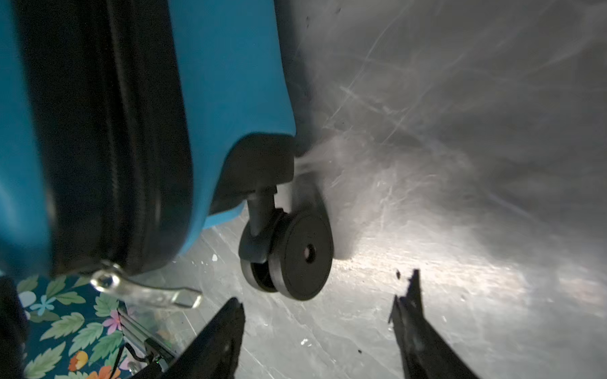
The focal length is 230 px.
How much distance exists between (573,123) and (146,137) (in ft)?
0.563

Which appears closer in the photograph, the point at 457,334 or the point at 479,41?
the point at 479,41

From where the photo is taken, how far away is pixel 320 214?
0.603 ft

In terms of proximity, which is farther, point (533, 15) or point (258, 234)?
point (258, 234)

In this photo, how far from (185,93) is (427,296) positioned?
0.171 m

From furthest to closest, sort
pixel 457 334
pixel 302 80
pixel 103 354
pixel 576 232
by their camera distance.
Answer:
pixel 103 354
pixel 302 80
pixel 457 334
pixel 576 232

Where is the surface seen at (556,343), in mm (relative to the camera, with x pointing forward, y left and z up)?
(109, -126, -72)

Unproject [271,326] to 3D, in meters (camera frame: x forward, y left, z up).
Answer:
(0.253, 0.034, -0.138)

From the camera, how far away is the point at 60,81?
0.068 meters

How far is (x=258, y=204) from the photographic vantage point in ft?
0.483

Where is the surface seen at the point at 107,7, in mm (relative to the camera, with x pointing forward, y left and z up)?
(74, 63, 55)

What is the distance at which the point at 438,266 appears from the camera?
0.136 metres

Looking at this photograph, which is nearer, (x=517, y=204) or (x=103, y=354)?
(x=517, y=204)

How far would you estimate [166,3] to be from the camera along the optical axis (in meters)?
0.086

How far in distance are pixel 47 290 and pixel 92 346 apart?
0.582ft

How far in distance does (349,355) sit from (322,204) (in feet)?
0.399

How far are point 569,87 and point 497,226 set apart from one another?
66mm

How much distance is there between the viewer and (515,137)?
10.2 centimetres

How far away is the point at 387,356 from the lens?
17.0 centimetres

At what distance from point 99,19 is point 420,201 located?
160mm

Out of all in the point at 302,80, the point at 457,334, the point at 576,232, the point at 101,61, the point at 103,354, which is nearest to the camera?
the point at 101,61

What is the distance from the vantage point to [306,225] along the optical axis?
15.5 cm

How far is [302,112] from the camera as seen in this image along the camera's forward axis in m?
0.175
